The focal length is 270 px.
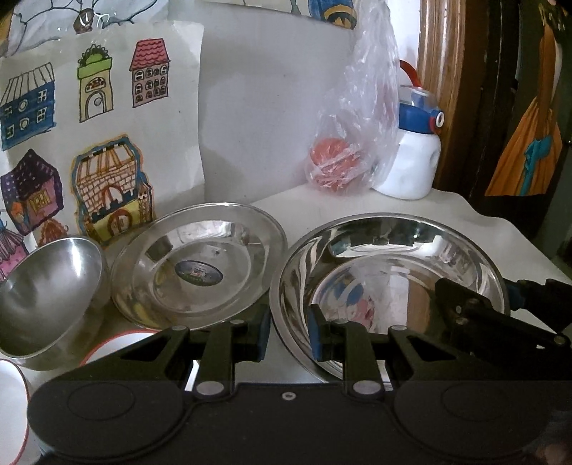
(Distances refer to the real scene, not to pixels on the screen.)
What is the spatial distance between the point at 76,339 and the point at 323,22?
41.9cm

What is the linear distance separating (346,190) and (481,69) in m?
0.424

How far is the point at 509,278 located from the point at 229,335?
0.311m

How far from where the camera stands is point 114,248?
232 millimetres

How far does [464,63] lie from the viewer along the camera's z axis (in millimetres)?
281

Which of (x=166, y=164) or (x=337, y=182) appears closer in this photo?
(x=166, y=164)

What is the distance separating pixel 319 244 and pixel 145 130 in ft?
0.618

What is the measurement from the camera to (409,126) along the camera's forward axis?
29.3cm

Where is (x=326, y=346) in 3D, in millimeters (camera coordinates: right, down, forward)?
(15, 39, 98)

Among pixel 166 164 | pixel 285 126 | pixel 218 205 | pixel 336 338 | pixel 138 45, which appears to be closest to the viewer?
pixel 336 338

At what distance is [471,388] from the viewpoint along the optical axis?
1.97 inches

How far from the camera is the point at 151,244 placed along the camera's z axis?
236 millimetres

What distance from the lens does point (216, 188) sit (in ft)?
0.962

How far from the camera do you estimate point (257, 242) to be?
238mm

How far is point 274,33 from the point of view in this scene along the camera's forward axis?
22.9 cm

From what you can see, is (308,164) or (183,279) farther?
(308,164)

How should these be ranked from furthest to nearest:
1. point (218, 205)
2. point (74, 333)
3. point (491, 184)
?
1. point (491, 184)
2. point (218, 205)
3. point (74, 333)

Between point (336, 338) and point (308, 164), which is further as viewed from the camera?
point (308, 164)

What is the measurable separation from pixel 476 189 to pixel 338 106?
514mm

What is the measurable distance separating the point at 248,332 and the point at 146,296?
0.142 meters

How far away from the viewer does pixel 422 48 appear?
301 millimetres

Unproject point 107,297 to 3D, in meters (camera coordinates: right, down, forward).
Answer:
(-0.129, 0.036, 0.157)

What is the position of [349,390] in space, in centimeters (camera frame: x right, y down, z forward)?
(1.5, 3.6, 5.8)
